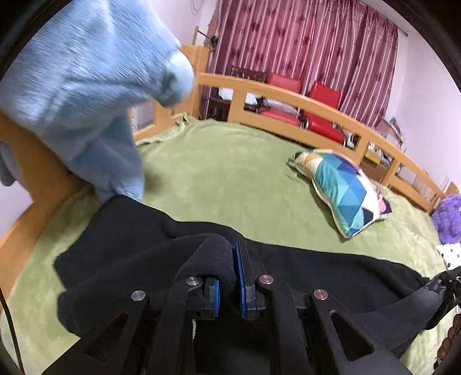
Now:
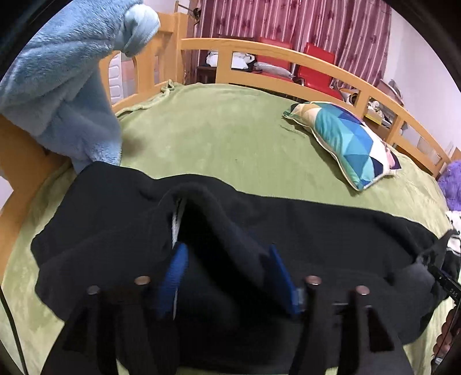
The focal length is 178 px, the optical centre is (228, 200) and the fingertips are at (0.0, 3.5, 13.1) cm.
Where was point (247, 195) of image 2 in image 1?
[253, 242]
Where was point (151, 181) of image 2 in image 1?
[174, 222]
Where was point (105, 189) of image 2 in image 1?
[133, 225]
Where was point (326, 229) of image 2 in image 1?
[315, 272]
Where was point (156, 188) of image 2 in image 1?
[179, 230]
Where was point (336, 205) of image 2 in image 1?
[327, 252]
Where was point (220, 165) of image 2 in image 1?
[231, 209]
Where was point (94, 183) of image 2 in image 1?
[121, 217]
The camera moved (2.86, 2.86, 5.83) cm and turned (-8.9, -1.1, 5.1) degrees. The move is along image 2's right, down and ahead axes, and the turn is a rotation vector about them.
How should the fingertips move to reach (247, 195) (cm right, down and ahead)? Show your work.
Same point in image 1: (253, 242)
Lens distortion: too large to triangulate
Depth by eye ≈ 26.8 cm
Right of the camera = (x - centre x) * depth / focal length = (247 - 228) * 26.8 / 178 = 2.9 cm
Down from the camera = (y - centre y) * depth / focal length = (195 - 200) * 26.8 / 178 = -0.8 cm
From the fingertips = (right, down, depth) - fingertips = (2.9, -0.8, 26.8) - (0.0, 3.5, 13.1) = (2.9, -4.3, 13.7) cm
Would closing now pinch that exact spot? no
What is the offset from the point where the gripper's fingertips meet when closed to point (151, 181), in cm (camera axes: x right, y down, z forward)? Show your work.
Same point in image 1: (174, 222)
Lens distortion: too large to triangulate
Depth by eye ≈ 25.3 cm
Right of the camera ≈ -11.7 cm
Down from the camera ≈ -3.0 cm
From the fingertips = (right, down, depth) - fingertips = (-11.7, -3.0, 25.3) - (0.0, 3.5, 13.1) = (-11.7, -6.5, 12.2) cm
Would closing now pinch that exact spot? no
